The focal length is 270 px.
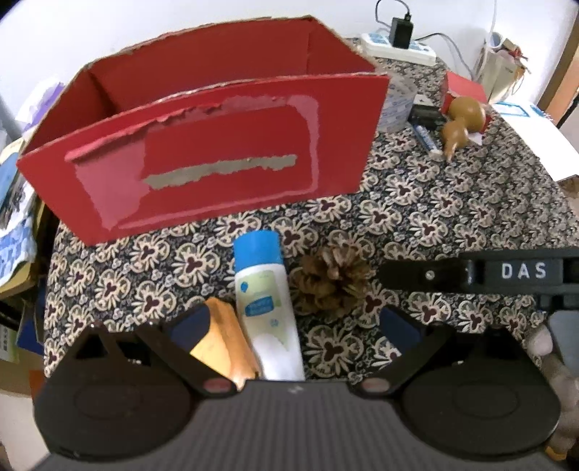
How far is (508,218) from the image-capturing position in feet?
0.837

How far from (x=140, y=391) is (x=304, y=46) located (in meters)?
0.359

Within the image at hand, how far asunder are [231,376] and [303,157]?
0.163m

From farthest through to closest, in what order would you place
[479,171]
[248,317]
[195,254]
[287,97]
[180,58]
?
[479,171], [180,58], [195,254], [248,317], [287,97]

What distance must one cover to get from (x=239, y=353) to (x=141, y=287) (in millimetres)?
115

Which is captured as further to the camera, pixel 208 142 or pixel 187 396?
pixel 208 142

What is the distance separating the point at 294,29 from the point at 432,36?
0.595 m

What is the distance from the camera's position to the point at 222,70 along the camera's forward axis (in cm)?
27.5

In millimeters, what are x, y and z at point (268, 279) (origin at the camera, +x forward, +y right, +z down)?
(188, -21, 27)

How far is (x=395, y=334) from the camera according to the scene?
0.367 feet

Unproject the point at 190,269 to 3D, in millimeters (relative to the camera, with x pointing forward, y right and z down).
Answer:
(213, -91, 24)

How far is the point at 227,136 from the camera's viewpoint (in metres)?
0.166

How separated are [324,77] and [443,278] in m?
0.135

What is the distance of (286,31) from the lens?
0.817 feet

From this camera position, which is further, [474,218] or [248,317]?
[474,218]

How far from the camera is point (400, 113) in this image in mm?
290

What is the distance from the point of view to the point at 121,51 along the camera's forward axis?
0.203 meters

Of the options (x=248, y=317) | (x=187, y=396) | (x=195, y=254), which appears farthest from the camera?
(x=195, y=254)

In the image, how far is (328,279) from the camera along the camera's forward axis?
175 mm

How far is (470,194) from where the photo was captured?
268 mm

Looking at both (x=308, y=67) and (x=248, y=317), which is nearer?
(x=248, y=317)

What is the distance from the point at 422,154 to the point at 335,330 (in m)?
0.237

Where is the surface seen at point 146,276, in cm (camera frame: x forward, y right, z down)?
(20.7, -13.2, 3.1)
